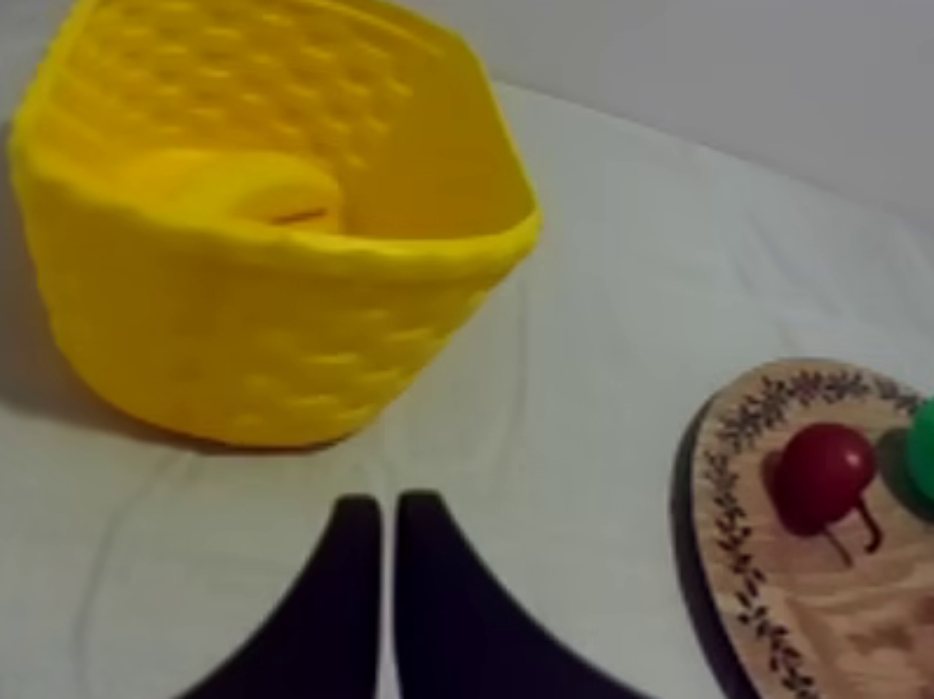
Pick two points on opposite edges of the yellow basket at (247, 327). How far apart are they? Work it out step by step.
True size: about 17.8 cm
Edges: (16, 116), (483, 294)
Size in the image = sqrt((483 - 16)^2 + (294 - 116)^2) = 500 px
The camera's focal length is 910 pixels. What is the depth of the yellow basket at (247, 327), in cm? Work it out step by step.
Distance from the camera = focal length * true size / size in the image = 910 * 17.8 / 500 = 32.4 cm
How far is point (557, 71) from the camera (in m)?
0.70
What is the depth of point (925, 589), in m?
0.41
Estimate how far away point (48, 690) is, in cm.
26.8
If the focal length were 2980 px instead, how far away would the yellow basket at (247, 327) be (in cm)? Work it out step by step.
Distance from the camera = focal length * true size / size in the image = 2980 * 17.8 / 500 = 106.1 cm
